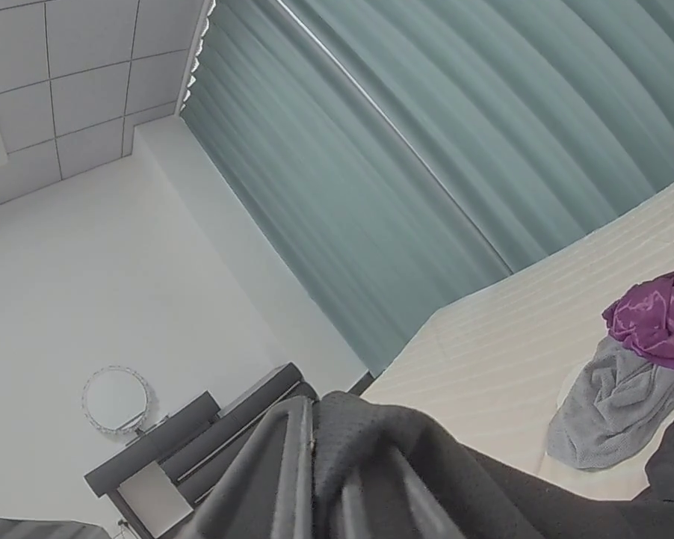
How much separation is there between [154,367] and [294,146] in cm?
193.3

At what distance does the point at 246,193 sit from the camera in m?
3.09

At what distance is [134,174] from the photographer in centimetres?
316.5

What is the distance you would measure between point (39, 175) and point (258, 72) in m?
2.02

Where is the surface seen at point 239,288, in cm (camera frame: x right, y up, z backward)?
(-75.1, -16.1, -296.3)

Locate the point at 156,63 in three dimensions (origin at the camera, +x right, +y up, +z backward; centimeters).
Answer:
(-136.3, 151.8, -246.1)

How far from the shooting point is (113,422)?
247.0 centimetres

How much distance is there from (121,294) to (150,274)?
28.4 centimetres

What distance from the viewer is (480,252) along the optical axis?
196.2cm

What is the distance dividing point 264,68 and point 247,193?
43.20 inches

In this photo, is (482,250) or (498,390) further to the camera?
(482,250)

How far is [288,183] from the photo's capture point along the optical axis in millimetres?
2683

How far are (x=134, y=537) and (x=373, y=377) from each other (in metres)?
2.15

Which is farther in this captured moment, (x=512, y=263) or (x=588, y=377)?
(x=512, y=263)

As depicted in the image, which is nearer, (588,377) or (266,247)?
(588,377)

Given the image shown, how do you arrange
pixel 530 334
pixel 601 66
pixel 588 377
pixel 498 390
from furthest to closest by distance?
1. pixel 601 66
2. pixel 530 334
3. pixel 498 390
4. pixel 588 377

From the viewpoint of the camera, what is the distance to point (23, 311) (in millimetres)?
2390

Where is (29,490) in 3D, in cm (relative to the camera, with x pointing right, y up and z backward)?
(-203.4, -160.5, -203.4)

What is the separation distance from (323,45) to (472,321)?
1.59m

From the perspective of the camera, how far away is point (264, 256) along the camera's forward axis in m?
3.13

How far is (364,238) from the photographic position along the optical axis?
2.47 m

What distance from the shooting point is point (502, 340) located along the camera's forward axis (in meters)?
1.09

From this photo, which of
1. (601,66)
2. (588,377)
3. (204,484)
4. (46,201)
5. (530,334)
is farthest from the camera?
(46,201)
